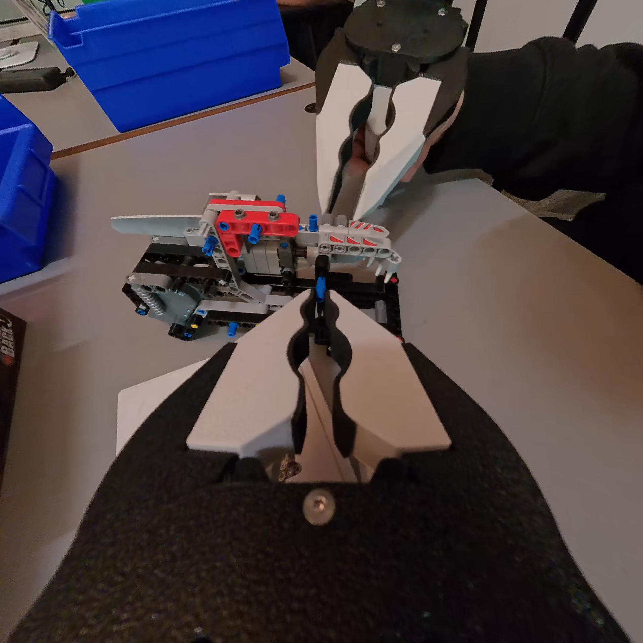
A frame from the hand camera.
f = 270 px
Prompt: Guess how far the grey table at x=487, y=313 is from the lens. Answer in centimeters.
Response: ~19.5 centimeters

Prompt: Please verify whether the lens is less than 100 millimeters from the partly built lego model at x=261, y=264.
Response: No

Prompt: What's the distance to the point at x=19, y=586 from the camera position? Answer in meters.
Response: ~0.132 meters

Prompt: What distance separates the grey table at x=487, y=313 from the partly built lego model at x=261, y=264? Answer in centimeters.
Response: ~16.2 centimeters

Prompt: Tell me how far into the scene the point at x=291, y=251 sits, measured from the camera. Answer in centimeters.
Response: ~14.6 centimeters

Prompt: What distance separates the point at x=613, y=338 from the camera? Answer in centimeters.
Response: ~17.7 centimeters

